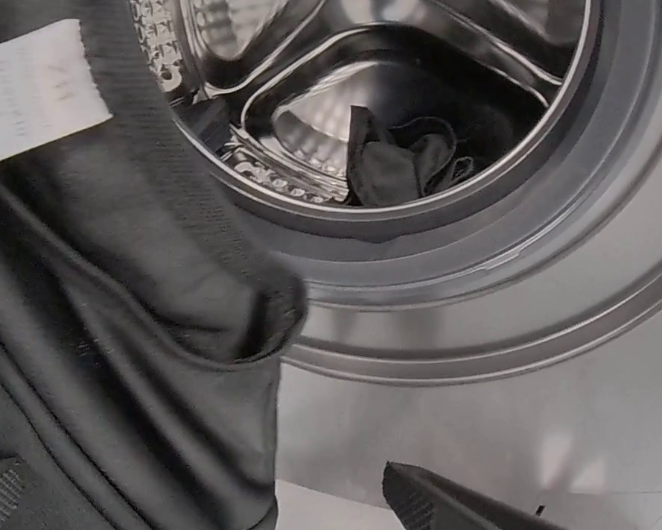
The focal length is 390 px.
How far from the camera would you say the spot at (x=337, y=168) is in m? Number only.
0.533
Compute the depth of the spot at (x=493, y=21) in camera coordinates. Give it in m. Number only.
0.370
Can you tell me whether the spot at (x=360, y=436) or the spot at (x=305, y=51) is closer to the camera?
spot at (x=360, y=436)
